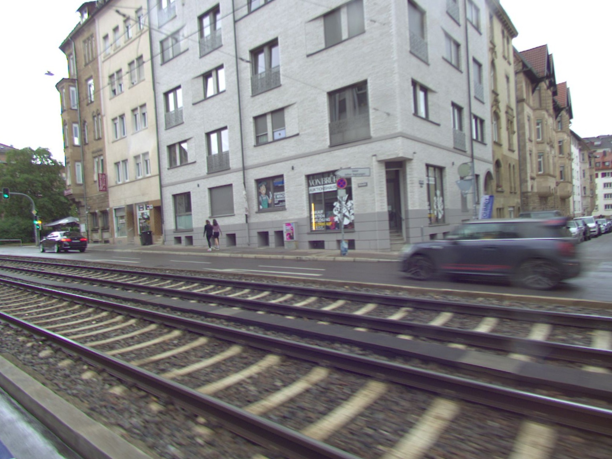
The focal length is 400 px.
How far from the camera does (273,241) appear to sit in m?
21.2

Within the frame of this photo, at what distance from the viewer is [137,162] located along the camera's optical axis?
3031cm

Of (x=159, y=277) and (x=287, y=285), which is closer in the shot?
(x=287, y=285)

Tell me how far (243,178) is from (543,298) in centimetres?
1820

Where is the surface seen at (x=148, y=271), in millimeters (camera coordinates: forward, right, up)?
(13464, -5452, -1398)

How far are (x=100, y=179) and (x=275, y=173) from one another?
782 inches

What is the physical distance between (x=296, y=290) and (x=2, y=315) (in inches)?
212

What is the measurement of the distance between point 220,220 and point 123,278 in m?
11.5

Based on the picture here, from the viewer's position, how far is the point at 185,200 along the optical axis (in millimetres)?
26608

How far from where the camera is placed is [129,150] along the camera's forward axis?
101 feet

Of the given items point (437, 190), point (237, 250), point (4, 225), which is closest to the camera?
point (437, 190)

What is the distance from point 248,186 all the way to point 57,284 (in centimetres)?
1244

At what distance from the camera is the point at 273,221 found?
2117cm

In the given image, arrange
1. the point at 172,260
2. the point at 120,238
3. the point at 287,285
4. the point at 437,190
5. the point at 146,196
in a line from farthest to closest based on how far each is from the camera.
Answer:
the point at 120,238 → the point at 146,196 → the point at 437,190 → the point at 172,260 → the point at 287,285

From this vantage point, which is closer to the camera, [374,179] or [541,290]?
[541,290]

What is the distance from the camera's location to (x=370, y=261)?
14.8 meters

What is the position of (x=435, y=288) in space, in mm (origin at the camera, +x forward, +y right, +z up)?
(7321, 2343, -1049)

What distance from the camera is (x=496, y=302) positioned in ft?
21.4

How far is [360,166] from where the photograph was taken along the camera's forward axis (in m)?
17.7

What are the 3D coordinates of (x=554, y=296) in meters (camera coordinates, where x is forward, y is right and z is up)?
(6.19, 3.77, -1.00)

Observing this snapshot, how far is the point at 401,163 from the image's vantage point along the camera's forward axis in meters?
17.8

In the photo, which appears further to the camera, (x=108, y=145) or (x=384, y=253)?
(x=108, y=145)

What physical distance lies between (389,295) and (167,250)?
2043cm
